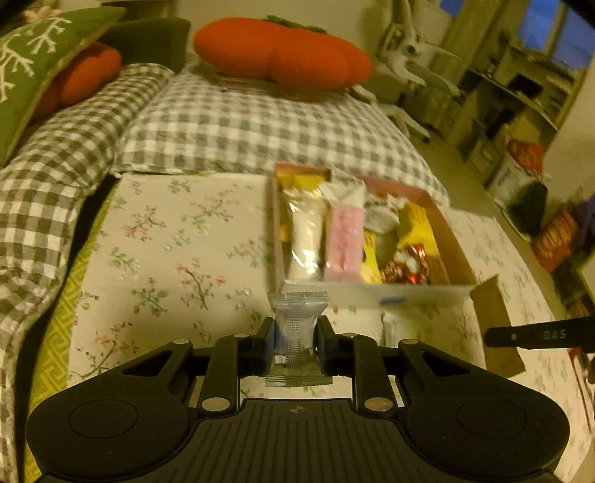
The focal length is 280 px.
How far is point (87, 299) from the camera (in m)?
0.214
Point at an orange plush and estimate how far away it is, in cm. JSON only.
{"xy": [298, 57], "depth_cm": 37.6}
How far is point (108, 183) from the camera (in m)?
0.312
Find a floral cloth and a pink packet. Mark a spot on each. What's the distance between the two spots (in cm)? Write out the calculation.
Floral cloth: pixel (180, 263), depth: about 27.4 cm
Pink packet: pixel (346, 220), depth: about 28.3 cm
Offset in the image plane: about 17.8 cm
Depth offset = 28.3 - 27.4 = 0.9 cm
Straight-line distance = sqrt(offset in the image plane^2 + depth offset^2) = sqrt(17.8^2 + 0.9^2) = 17.8 cm
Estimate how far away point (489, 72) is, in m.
1.598
